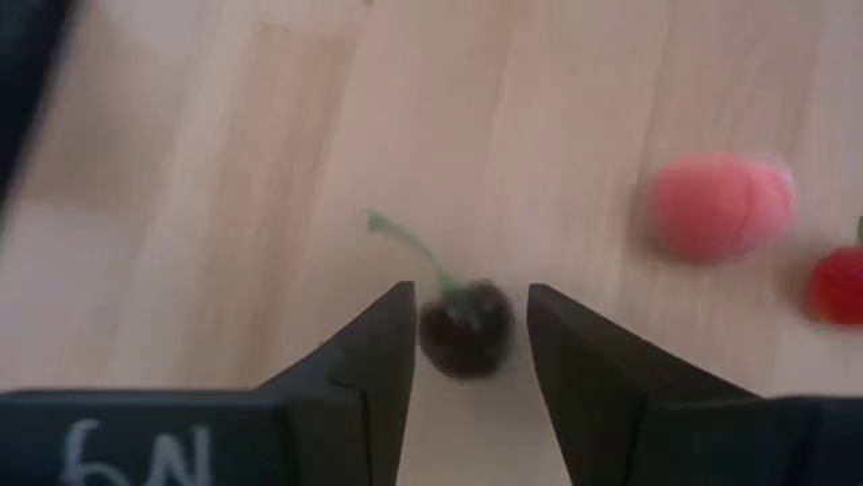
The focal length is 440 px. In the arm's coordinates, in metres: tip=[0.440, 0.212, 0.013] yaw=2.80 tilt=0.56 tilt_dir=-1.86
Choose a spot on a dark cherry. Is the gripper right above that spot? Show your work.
Dark cherry: pixel (465, 321)
Where the gripper would land: (474, 316)
Error right in the image ~ -0.002 m
Error up in the image ~ -0.002 m
Image right, in the arm's axes = (cos(yaw), sin(yaw)) = (cos(2.80), sin(2.80)) = (-0.942, 0.335)
Image up, in the arm's axes = (-sin(yaw), cos(yaw)) = (-0.335, -0.942)
Move = error right * image right + error up * image up = -0.002 * (-0.942, 0.335) + (-0.002) * (-0.335, -0.942) = (0.003, 0.001) m
Goal = tip + move = (0.440, 0.212) + (0.003, 0.001) = (0.443, 0.213) m
Length of the move = sqrt(0.003**2 + 0.001**2) = 0.003 m
Lined up (within 0.02 m)? 0.003 < 0.02, so yes
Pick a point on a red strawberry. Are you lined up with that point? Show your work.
Red strawberry: pixel (834, 292)
Where the gripper would land: (474, 316)
Error right in the image ~ 0.099 m
Error up in the image ~ 0.006 m
Image right, in the arm's axes = (cos(yaw), sin(yaw)) = (cos(2.80), sin(2.80)) = (-0.942, 0.335)
Image up, in the arm's axes = (-sin(yaw), cos(yaw)) = (-0.335, -0.942)
Move = error right * image right + error up * image up = 0.099 * (-0.942, 0.335) + 0.006 * (-0.335, -0.942) = (-0.095, 0.028) m
Goal = tip + move = (0.440, 0.212) + (-0.095, 0.028) = (0.345, 0.240) m
Length of the move = sqrt((-0.095)**2 + 0.028**2) = 0.099 m
Lined up (within 0.02 m)? 0.099 >= 0.02, so no
